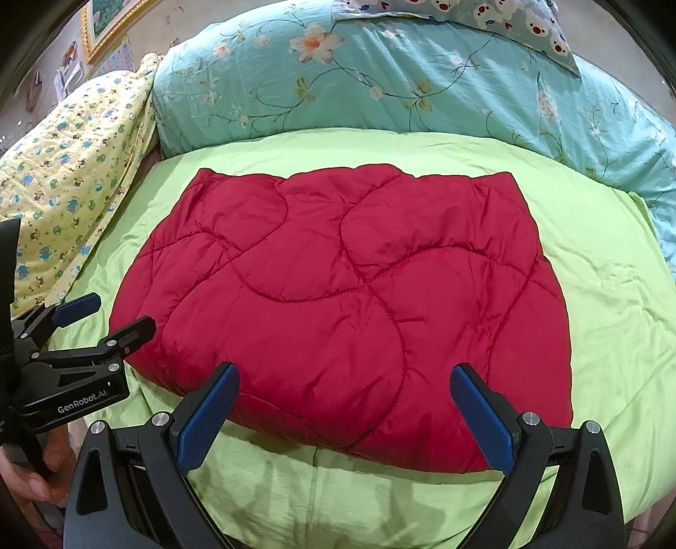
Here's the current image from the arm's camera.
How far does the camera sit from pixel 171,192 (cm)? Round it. It's 52 centimeters away.
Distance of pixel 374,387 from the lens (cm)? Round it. I'd say 15 centimeters.
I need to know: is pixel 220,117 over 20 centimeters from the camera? Yes.
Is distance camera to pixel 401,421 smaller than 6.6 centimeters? No.
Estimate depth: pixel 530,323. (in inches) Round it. Somewhere near 6 inches.
